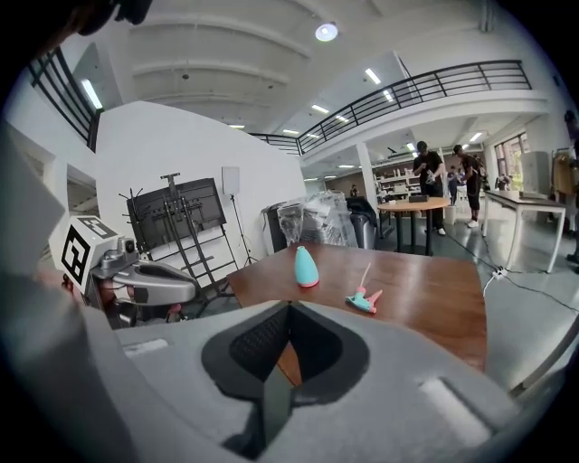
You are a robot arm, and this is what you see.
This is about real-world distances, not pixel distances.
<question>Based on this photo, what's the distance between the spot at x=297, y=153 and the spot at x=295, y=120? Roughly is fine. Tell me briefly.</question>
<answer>About 7 feet apart.</answer>
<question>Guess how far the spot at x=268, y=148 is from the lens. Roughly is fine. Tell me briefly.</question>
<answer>Approximately 8 feet.</answer>
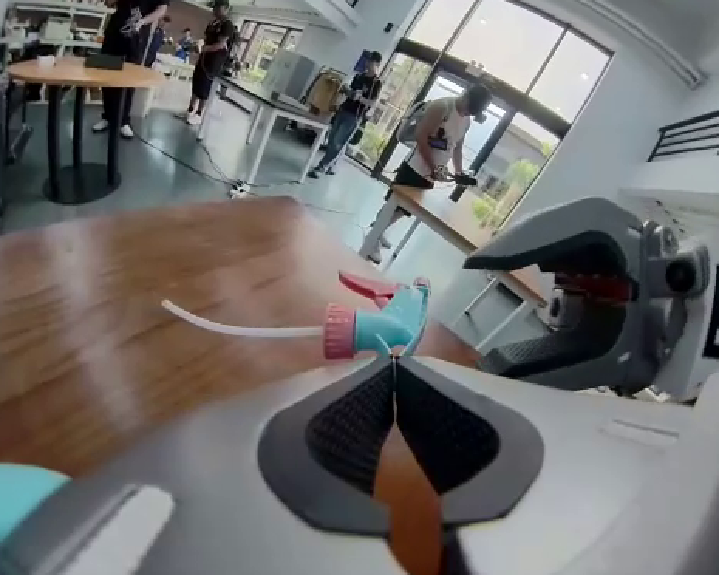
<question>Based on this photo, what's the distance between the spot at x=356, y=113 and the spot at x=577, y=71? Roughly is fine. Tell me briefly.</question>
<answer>About 12 feet apart.</answer>
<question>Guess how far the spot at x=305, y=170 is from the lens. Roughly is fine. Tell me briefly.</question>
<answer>Approximately 8 feet.</answer>
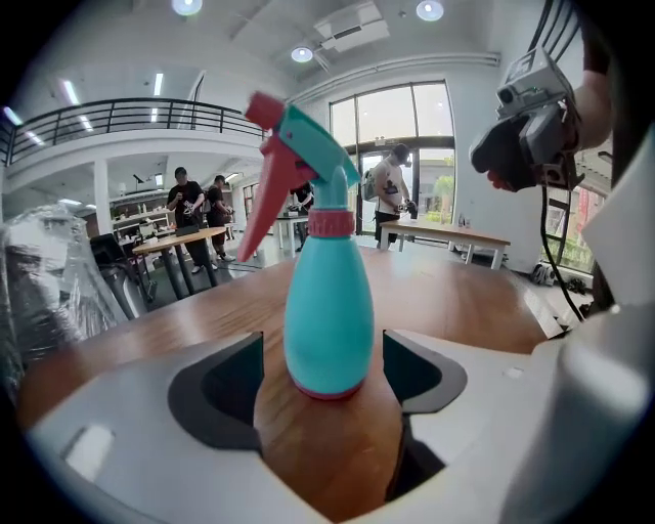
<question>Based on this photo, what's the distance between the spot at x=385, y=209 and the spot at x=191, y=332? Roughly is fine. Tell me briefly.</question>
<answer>About 6 feet apart.</answer>
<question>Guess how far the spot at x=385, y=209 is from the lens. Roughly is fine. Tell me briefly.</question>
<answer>Approximately 5 feet.</answer>
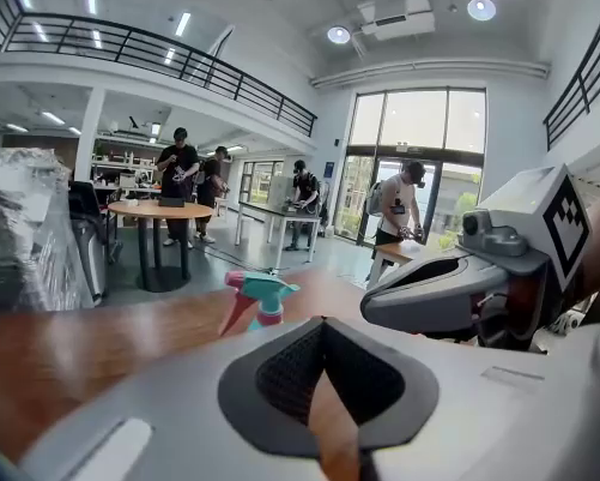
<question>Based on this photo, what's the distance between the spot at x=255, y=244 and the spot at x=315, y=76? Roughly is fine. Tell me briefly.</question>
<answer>About 18 feet apart.</answer>
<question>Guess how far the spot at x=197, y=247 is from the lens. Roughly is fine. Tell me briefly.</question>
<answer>Approximately 8 feet.</answer>
